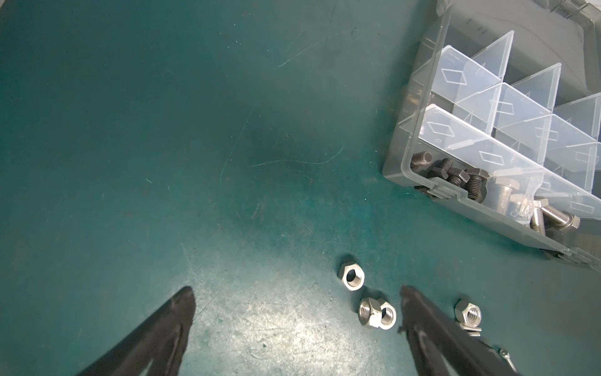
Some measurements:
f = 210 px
- which nearer point (417,242) vs point (269,262): point (269,262)
- point-to-point distance point (331,201)–point (103,286): 219 mm
- camera-to-point (331,201) distance: 231 mm
- point (304,320) → point (269,262) length: 65 mm
- point (103,286) camera depth: 181 mm
